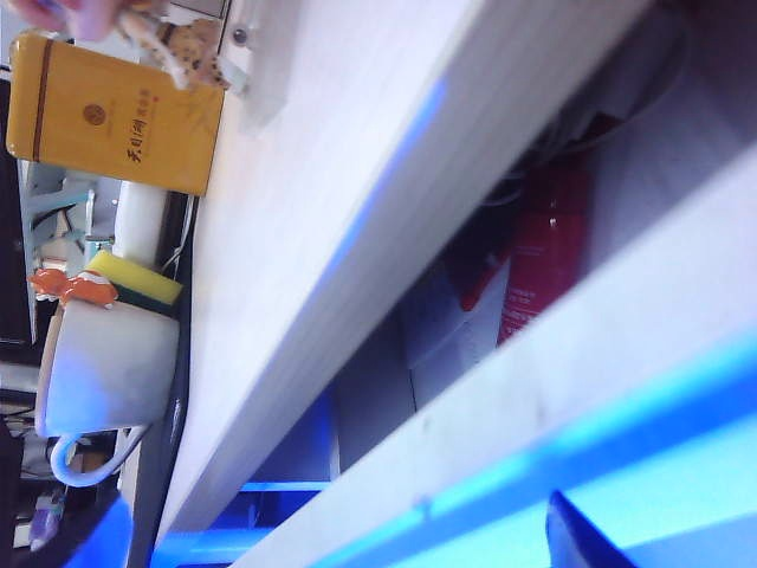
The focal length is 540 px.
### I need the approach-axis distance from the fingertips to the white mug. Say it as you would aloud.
Twenty-two centimetres

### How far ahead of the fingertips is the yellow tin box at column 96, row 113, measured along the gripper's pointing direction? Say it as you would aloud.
Thirty-two centimetres

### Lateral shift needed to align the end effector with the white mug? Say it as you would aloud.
Left eighteen centimetres

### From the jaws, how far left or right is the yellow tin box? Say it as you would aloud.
Left twenty centimetres

